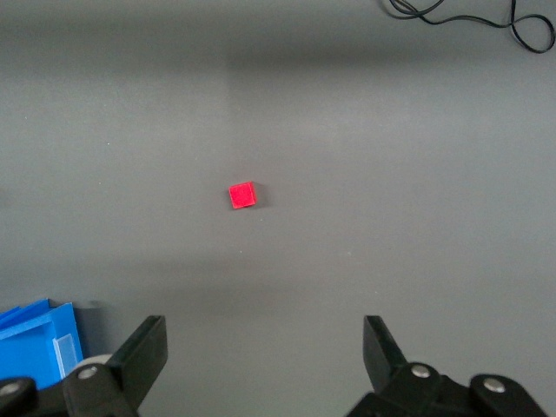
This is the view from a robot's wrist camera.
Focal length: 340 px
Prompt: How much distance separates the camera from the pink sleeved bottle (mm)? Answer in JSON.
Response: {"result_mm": null}

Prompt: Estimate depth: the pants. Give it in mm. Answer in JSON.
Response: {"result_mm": null}

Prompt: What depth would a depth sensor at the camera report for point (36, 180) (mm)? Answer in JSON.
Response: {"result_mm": 589}

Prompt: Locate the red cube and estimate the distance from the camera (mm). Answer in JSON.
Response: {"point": [241, 195], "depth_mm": 576}

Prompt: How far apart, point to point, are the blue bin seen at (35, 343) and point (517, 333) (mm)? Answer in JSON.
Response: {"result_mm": 867}

